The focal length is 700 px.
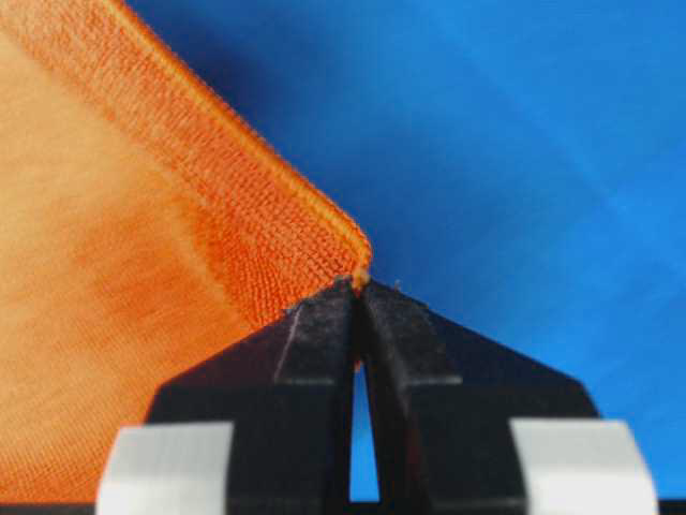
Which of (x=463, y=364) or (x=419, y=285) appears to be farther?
(x=419, y=285)

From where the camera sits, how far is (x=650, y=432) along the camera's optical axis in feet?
0.744

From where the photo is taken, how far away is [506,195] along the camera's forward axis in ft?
0.810

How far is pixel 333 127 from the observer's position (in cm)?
26.1

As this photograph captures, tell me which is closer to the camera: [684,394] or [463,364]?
[463,364]

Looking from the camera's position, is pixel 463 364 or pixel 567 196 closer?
pixel 463 364

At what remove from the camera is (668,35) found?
0.246 meters

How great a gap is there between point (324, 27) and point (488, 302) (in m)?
0.122

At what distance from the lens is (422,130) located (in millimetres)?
256

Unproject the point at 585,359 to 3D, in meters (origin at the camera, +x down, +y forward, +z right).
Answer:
(0.031, 0.234, 0.083)

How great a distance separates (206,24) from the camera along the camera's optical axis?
276 millimetres

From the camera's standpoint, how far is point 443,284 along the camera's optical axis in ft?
0.807

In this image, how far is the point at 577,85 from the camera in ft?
0.819

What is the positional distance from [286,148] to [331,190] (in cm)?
2.4

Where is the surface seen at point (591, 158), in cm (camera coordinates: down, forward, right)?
(-3.8, 24.5, 8.9)

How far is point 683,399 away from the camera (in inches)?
8.93

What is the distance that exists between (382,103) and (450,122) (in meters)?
0.027

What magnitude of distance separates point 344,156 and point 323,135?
12 mm

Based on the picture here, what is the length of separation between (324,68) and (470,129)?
6.0 centimetres

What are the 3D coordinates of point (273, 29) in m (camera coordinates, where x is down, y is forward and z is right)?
(-0.093, 0.271, -0.025)
